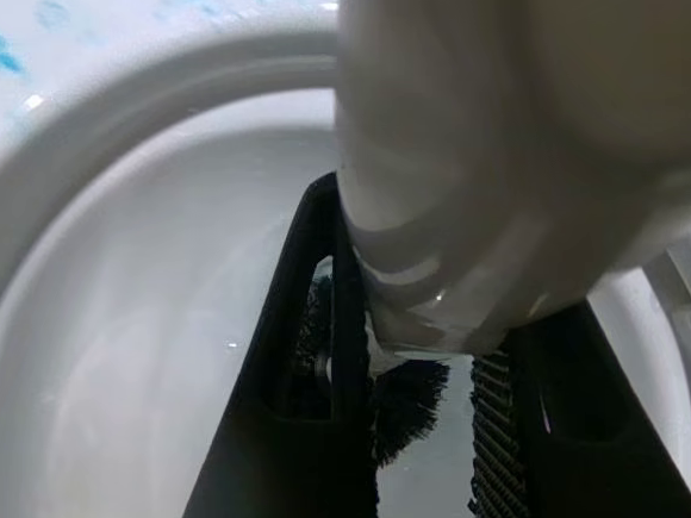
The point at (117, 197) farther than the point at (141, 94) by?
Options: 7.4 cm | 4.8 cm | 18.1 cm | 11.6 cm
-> 4.8 cm
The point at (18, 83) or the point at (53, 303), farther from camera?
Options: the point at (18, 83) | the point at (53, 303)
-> the point at (53, 303)
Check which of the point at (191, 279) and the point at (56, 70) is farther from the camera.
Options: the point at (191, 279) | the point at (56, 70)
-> the point at (191, 279)
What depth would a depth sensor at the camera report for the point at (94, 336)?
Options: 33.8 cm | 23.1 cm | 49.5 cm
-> 33.8 cm
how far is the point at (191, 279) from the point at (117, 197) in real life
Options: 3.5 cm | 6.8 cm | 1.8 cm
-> 6.8 cm
